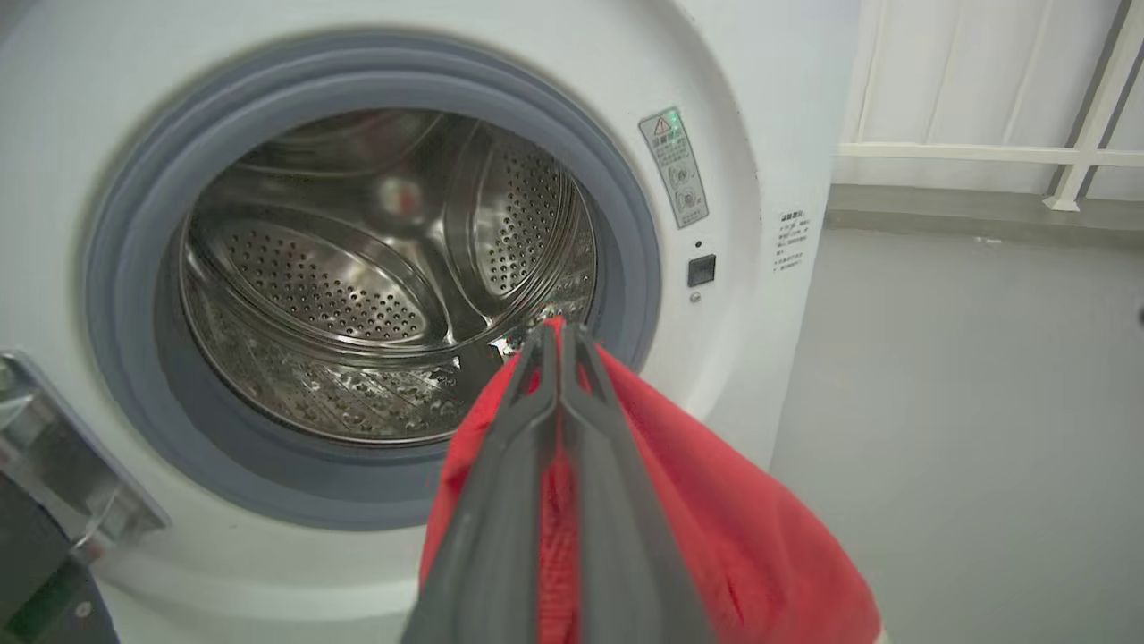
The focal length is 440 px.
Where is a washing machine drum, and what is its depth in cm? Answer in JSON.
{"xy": [375, 204], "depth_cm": 59.0}
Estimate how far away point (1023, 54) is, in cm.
127.9
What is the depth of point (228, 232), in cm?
53.3
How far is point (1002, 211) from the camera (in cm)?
138.8
